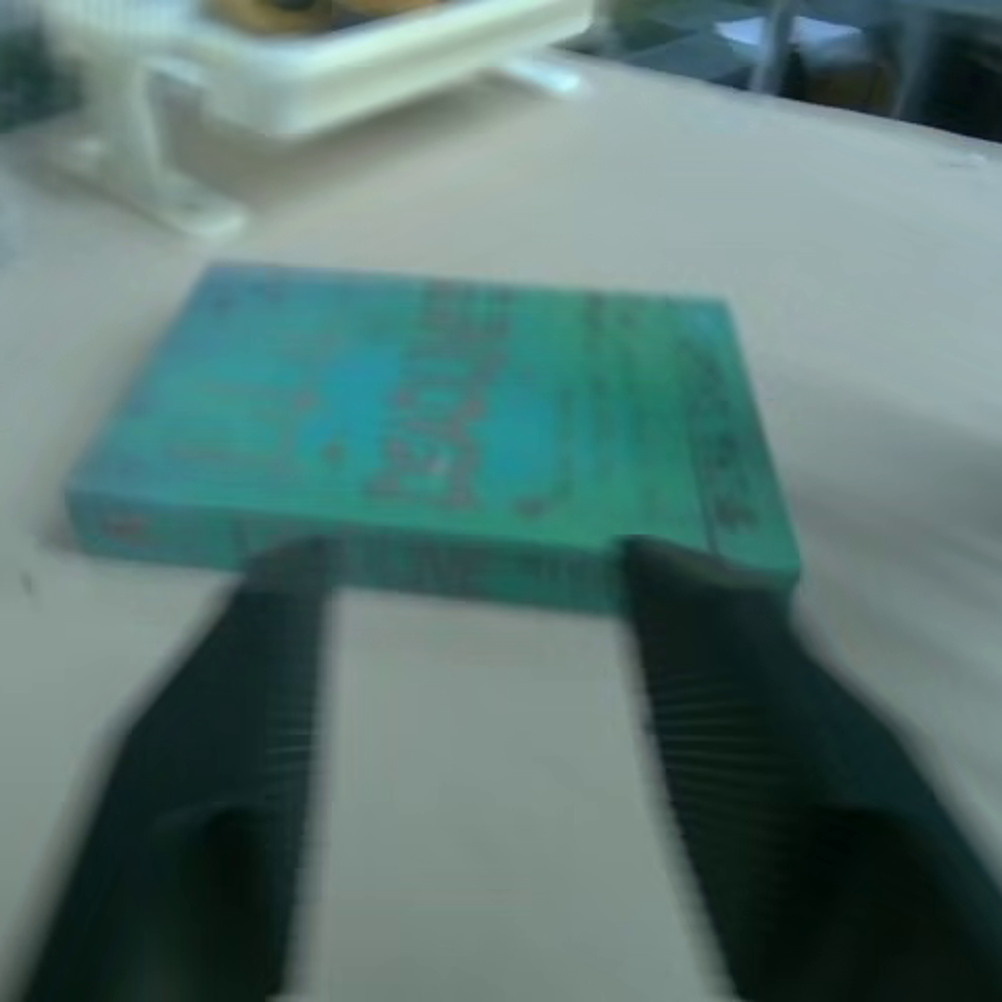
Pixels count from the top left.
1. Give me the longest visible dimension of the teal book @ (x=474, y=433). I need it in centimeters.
Roughly 24.6 centimeters at its longest.
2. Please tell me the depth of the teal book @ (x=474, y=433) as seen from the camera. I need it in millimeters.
Roughly 307 millimeters from the viewpoint.
